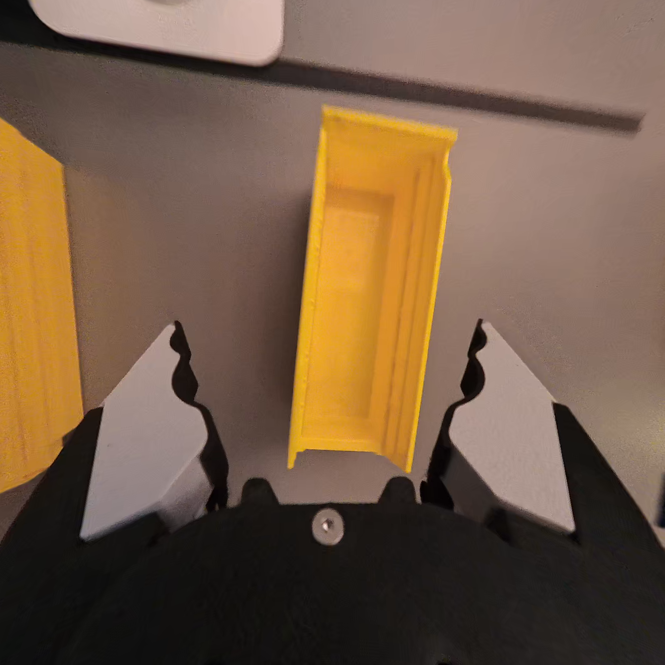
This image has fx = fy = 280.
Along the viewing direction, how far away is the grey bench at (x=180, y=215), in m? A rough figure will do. 0.29 meters.
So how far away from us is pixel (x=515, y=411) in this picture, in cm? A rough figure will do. 8 centimeters.
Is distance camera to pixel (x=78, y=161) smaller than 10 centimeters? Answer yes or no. No.
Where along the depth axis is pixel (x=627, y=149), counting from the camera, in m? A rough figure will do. 0.34 meters.
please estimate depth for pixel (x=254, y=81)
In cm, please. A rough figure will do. 29 centimeters.
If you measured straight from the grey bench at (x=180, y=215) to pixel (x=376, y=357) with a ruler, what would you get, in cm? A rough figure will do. 26 centimeters.
